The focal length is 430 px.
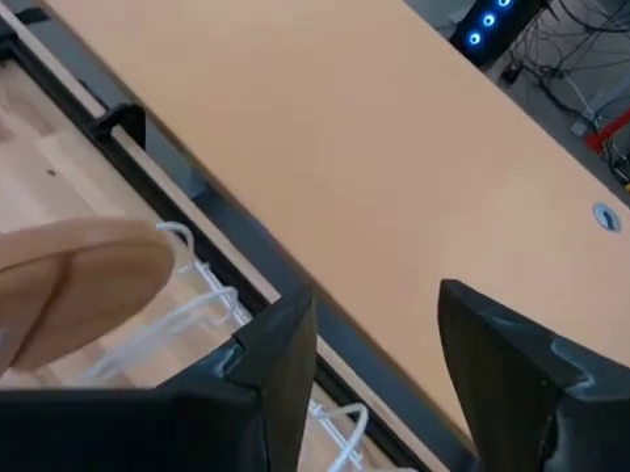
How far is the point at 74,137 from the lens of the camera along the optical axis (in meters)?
0.549

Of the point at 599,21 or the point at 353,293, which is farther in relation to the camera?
the point at 599,21

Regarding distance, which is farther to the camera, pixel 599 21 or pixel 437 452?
pixel 599 21

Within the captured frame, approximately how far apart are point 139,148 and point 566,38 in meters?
3.068

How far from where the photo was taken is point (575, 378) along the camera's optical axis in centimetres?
6.0

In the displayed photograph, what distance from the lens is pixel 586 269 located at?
736 millimetres

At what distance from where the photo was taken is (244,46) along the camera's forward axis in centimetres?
73.6

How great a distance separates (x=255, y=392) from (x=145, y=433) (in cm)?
2.7

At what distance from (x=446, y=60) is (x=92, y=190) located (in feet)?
2.531

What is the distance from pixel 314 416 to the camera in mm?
471

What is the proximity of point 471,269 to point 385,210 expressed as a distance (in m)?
0.163

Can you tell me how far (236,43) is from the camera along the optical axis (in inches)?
28.82

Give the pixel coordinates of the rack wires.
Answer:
(227, 293)

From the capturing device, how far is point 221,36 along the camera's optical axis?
72.9 centimetres

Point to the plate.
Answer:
(38, 295)

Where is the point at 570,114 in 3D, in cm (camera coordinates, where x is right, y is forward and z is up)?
(156.0, 251.0, 74.2)

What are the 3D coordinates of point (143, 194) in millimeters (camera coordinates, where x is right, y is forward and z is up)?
(-212, 537, 51)

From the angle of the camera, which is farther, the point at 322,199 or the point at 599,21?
the point at 599,21

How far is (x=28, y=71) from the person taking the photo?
56.9cm
